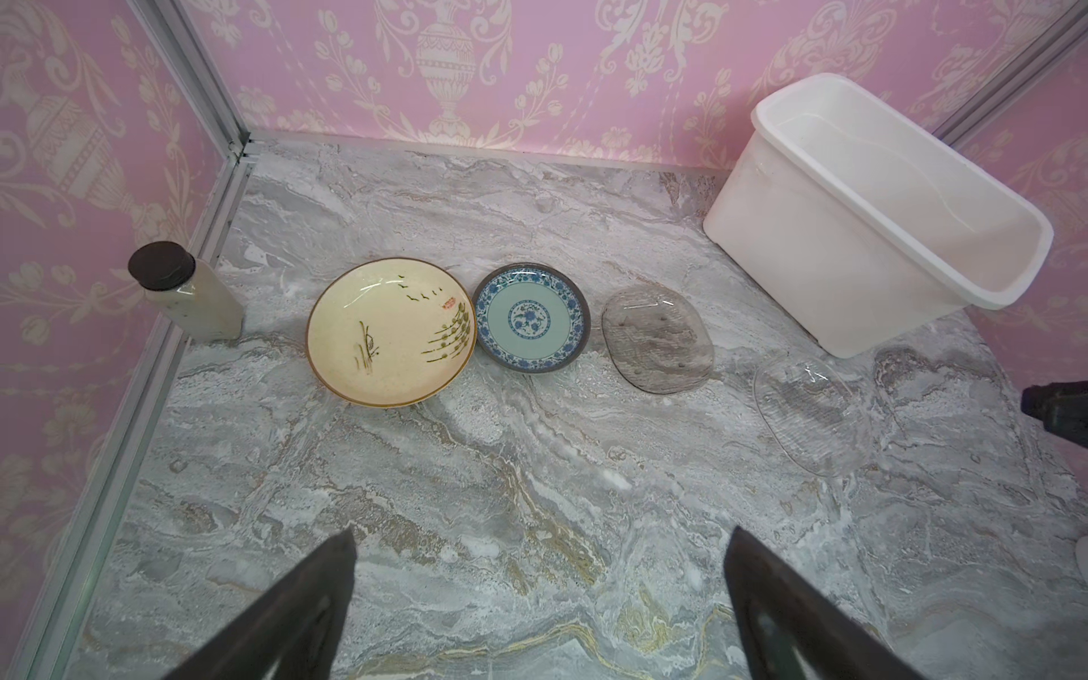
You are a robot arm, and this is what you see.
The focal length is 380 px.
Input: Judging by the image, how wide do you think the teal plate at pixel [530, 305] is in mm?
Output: ~143 millimetres
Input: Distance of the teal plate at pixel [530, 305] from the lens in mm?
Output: ~497 millimetres
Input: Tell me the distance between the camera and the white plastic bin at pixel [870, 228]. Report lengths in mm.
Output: ~418 millimetres
